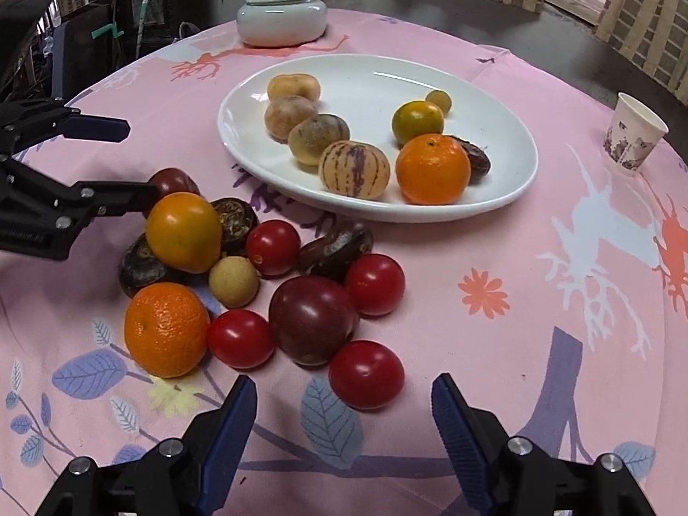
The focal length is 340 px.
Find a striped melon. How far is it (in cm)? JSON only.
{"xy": [355, 169], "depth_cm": 17.4}
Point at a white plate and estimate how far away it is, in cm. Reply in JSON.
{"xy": [509, 124], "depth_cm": 25.2}
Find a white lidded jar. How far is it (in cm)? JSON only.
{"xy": [281, 16], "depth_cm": 34.2}
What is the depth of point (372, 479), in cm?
13.4
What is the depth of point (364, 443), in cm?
14.2
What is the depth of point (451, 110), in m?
0.285
